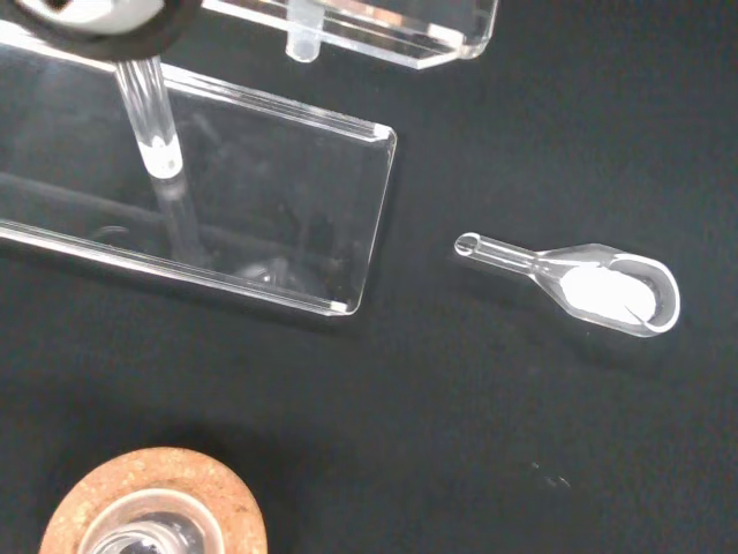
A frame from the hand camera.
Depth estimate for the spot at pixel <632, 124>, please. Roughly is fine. 37 centimetres
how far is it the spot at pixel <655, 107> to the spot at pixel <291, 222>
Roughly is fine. 20 centimetres
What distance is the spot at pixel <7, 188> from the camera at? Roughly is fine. 30 centimetres
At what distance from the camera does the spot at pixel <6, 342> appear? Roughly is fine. 29 centimetres
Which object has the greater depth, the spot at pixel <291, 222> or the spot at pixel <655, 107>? the spot at pixel <655, 107>
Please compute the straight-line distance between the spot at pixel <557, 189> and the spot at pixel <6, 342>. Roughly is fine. 26 centimetres
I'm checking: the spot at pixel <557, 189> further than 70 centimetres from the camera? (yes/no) no
